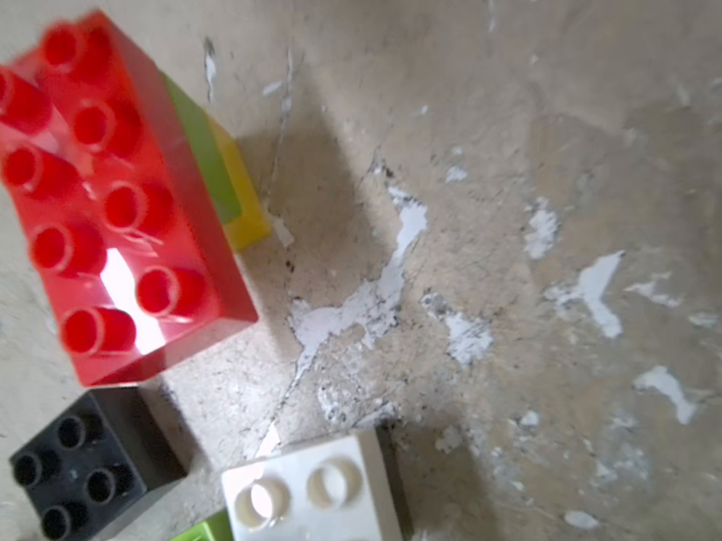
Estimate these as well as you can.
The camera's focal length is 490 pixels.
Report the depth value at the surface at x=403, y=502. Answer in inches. About 5.2in.
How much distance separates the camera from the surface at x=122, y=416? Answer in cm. About 14.0cm.
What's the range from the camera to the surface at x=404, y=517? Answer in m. About 0.132m.
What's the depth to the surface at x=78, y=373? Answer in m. About 0.096m.
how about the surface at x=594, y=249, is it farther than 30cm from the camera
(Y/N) N.
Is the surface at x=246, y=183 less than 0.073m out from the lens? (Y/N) N.
